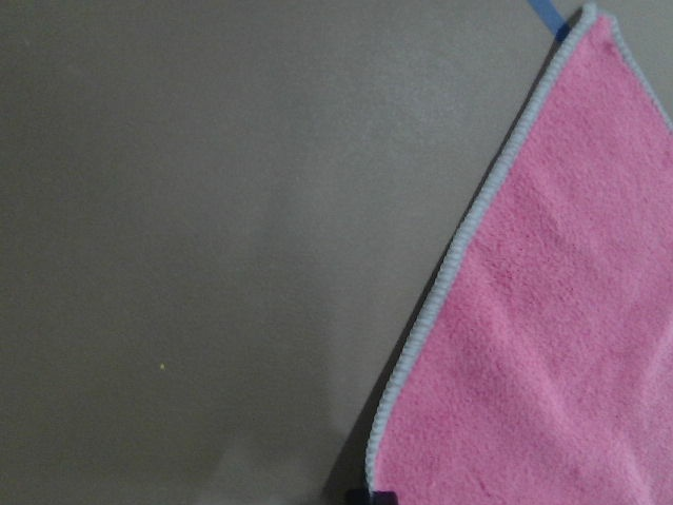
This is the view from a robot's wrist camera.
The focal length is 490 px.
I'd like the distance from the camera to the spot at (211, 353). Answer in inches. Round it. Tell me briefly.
I'd say 6 inches.
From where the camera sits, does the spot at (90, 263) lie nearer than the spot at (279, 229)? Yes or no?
Yes.
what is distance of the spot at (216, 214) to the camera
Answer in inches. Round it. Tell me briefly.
The spot at (216, 214) sits about 6 inches away.
